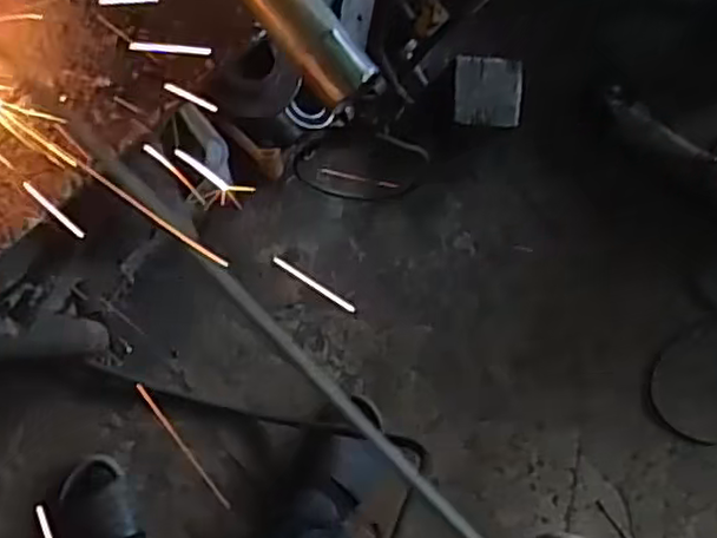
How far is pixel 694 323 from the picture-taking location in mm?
1197

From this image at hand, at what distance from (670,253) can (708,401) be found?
236 millimetres

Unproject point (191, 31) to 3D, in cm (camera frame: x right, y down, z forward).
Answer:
(-6.3, -8.9, 29.4)

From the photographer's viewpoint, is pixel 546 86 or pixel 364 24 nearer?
pixel 364 24

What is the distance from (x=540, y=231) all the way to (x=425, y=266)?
0.185m

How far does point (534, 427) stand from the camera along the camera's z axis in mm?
1229

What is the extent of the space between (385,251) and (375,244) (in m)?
0.019

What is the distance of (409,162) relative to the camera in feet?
3.813

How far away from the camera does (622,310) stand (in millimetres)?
1202

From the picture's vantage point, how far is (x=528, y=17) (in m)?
1.282

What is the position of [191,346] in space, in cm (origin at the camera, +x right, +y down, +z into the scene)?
(-24.6, 11.4, 115.4)

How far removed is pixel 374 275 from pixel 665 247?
431mm

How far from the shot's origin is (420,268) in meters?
1.214

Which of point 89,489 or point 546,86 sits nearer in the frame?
point 89,489

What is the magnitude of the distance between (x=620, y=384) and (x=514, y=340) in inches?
6.71

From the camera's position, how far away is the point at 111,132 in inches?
11.28

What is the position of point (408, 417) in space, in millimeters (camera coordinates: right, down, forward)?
(75, 223, 1196)

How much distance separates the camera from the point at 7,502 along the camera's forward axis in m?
1.109

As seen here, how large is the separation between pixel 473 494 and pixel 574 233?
0.429 meters

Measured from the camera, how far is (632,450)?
122.8 centimetres
